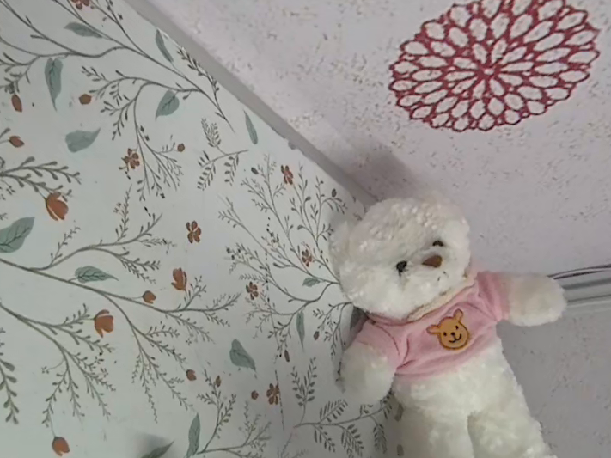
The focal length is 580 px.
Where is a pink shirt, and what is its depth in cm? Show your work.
Pixel: (428, 344)
Edge pixels: (383, 354), (508, 303)
Apparent span = sqrt((508 - 383)^2 + (354 - 303)^2) = 135 px
Real span ≈ 13.3 cm
Distance from the camera = focal length * real span / apparent span = 580 * 13.3 / 135 = 57.1 cm
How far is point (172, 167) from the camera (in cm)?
44.3
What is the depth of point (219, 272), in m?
0.46
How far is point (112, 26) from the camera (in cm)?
42.7
